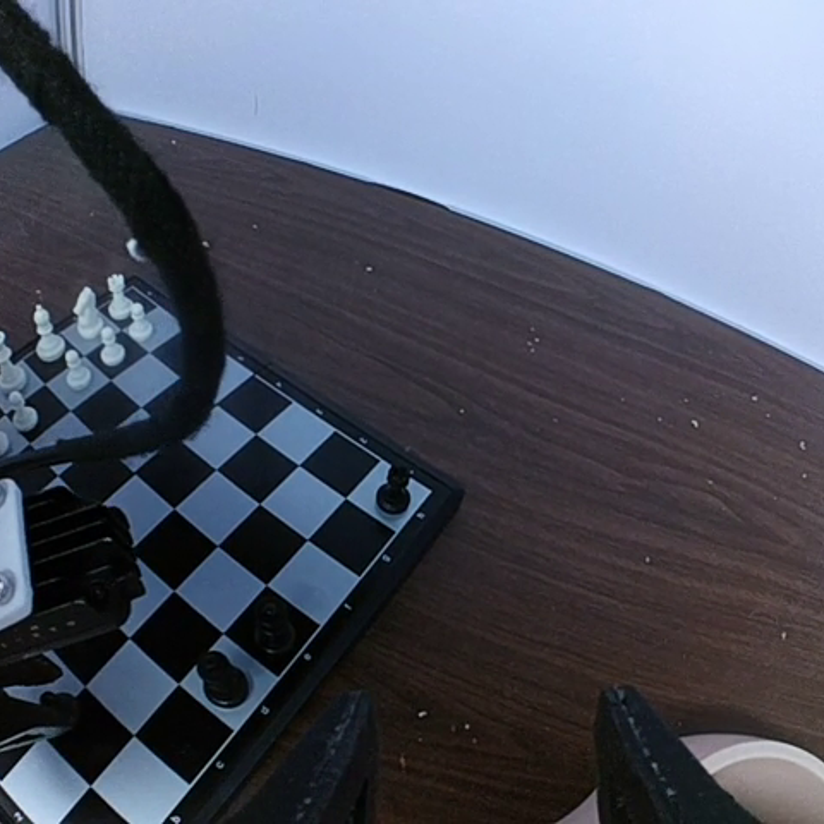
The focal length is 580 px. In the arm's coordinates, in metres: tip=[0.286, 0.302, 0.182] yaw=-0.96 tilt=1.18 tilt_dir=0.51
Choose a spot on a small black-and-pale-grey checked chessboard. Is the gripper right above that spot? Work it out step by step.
Small black-and-pale-grey checked chessboard: pixel (258, 510)
Going straight down, the gripper lands at: (402, 796)
Gap right in the image: about -0.083 m
Gap up in the image: about 0.128 m
Image right, in the arm's axes = (cos(yaw), sin(yaw)) = (cos(-0.96), sin(-0.96)) = (0.574, -0.819)
Image up, in the arm's axes = (-sin(yaw), cos(yaw)) = (0.819, 0.574)
Move = gap right * image right + gap up * image up = -0.083 * (0.574, -0.819) + 0.128 * (0.819, 0.574) = (0.057, 0.141) m
Goal = tip + move = (0.286, 0.302) + (0.057, 0.141) = (0.343, 0.443) m
Length of the move = sqrt(0.057^2 + 0.141^2) = 0.152 m
Lined up (within 0.02 m)? 0.152 >= 0.02, so no
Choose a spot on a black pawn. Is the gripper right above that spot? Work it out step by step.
Black pawn: pixel (224, 682)
Going straight down, the gripper lands at: (402, 796)
Gap right in the image: about -0.079 m
Gap up in the image: about 0.034 m
Image right, in the arm's axes = (cos(yaw), sin(yaw)) = (cos(-0.96), sin(-0.96)) = (0.574, -0.819)
Image up, in the arm's axes = (-sin(yaw), cos(yaw)) = (0.819, 0.574)
Move = gap right * image right + gap up * image up = -0.079 * (0.574, -0.819) + 0.034 * (0.819, 0.574) = (-0.017, 0.084) m
Goal = tip + move = (0.286, 0.302) + (-0.017, 0.084) = (0.269, 0.386) m
Length of the move = sqrt((-0.017)^2 + 0.084^2) = 0.086 m
Lined up (within 0.02 m)? 0.086 >= 0.02, so no
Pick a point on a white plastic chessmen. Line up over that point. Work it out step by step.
White plastic chessmen: pixel (52, 344)
Going straight down, the gripper lands at: (402, 796)
Gap right in the image: about -0.242 m
Gap up in the image: about 0.206 m
Image right, in the arm's axes = (cos(yaw), sin(yaw)) = (cos(-0.96), sin(-0.96)) = (0.574, -0.819)
Image up, in the arm's axes = (-sin(yaw), cos(yaw)) = (0.819, 0.574)
Move = gap right * image right + gap up * image up = -0.242 * (0.574, -0.819) + 0.206 * (0.819, 0.574) = (0.030, 0.316) m
Goal = tip + move = (0.286, 0.302) + (0.030, 0.316) = (0.316, 0.618) m
Length of the move = sqrt(0.030^2 + 0.316^2) = 0.317 m
Already lined up (within 0.02 m)? 0.317 >= 0.02, so no
